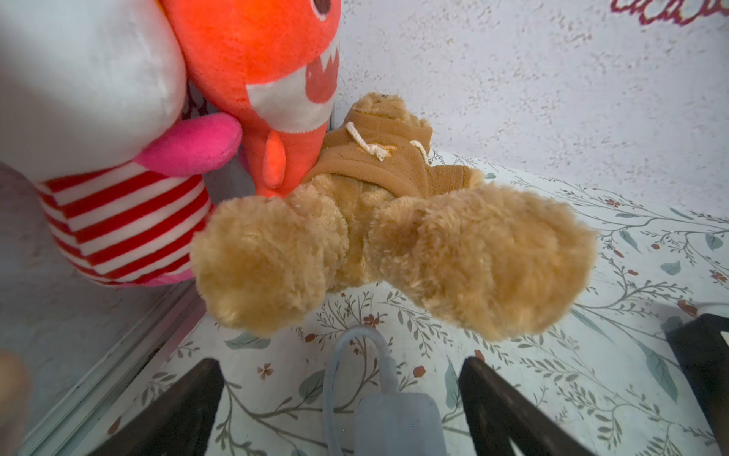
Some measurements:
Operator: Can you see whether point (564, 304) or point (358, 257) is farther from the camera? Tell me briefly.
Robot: point (358, 257)
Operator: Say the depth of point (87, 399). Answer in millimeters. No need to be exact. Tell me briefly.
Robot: Roughly 167 mm from the viewpoint.
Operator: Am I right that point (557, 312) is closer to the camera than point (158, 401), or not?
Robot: no
